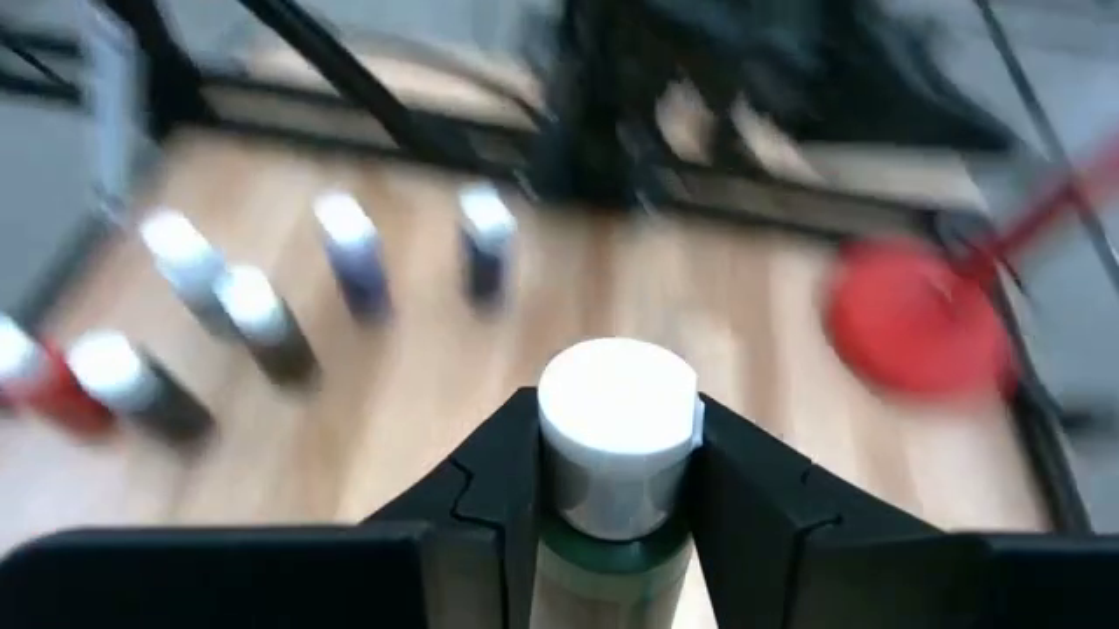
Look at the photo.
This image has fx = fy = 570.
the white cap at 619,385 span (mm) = 34
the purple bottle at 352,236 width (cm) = 3.3
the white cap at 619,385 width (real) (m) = 0.023
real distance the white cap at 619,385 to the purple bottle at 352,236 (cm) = 29.9
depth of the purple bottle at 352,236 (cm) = 35.1
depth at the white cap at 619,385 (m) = 0.093
